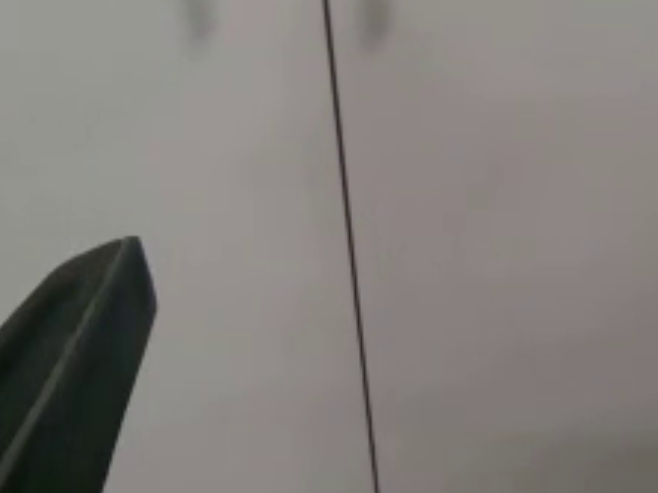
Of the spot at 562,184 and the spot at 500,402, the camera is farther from the spot at 500,402.
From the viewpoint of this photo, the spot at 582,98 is 47.4 cm away.
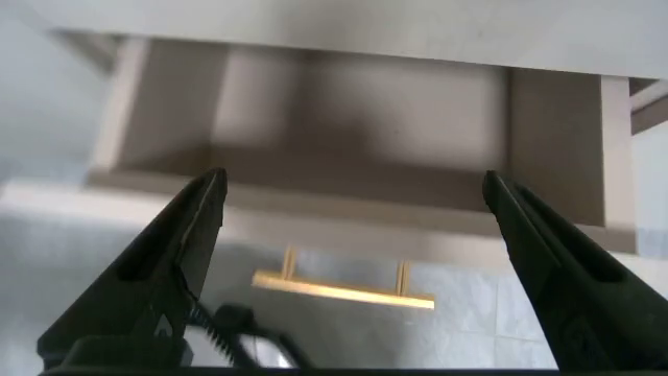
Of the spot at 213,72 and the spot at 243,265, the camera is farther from the spot at 243,265.
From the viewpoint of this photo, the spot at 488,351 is 69.7 cm away.
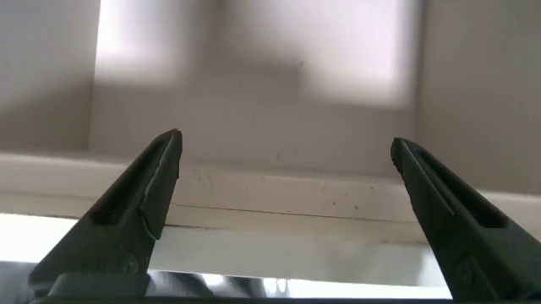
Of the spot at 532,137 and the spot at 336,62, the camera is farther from the spot at 336,62.
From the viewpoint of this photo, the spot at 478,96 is 20.7 cm away.
